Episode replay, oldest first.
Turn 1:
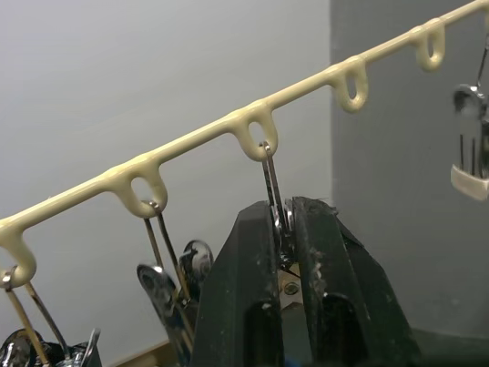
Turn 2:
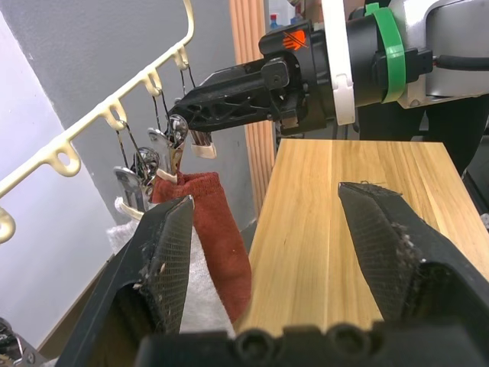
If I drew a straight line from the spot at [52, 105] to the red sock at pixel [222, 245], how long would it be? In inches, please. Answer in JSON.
{"answer_in": 33.7}
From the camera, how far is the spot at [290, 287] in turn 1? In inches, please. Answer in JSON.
{"answer_in": 3.4}
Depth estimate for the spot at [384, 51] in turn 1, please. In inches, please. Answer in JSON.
{"answer_in": 5.5}
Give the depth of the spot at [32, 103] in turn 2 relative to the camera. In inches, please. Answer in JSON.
{"answer_in": 31.0}
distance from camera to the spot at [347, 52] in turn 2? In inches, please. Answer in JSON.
{"answer_in": 5.8}
